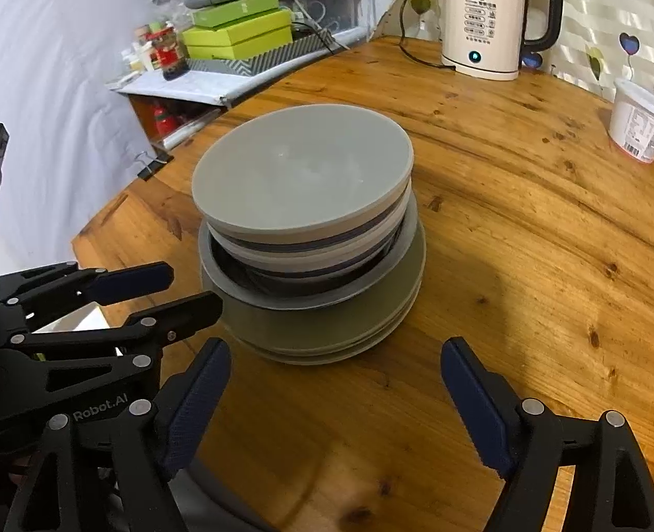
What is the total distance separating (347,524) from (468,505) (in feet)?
0.222

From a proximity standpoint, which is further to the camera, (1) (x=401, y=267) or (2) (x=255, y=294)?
(1) (x=401, y=267)

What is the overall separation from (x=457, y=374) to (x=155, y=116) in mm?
1173

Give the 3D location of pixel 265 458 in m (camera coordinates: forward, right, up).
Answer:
(0.160, -0.037, -0.113)

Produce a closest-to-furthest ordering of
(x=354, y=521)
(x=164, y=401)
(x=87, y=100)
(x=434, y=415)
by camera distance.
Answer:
(x=164, y=401) → (x=354, y=521) → (x=434, y=415) → (x=87, y=100)

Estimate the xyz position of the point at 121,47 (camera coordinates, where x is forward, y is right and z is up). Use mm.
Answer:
(721, -715, 739)

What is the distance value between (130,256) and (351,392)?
24.5cm

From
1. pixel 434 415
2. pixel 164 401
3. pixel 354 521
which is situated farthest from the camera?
pixel 434 415

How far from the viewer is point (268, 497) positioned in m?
0.145

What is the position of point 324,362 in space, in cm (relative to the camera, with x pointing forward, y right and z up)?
(17.6, -0.2, -5.5)

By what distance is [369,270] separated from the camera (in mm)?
149

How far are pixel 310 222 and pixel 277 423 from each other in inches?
4.94

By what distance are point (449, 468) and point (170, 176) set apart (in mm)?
397

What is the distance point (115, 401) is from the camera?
0.083 metres

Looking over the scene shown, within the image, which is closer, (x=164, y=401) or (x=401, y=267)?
(x=164, y=401)

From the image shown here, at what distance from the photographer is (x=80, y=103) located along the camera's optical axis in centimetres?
72.6

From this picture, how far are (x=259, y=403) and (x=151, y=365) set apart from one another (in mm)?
101

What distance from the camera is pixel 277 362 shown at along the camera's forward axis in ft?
0.641

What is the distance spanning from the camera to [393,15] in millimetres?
512

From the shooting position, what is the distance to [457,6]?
34.1 centimetres

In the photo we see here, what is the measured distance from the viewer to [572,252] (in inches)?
8.14

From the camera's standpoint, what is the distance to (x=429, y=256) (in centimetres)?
22.6

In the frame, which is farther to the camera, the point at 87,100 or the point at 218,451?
the point at 87,100
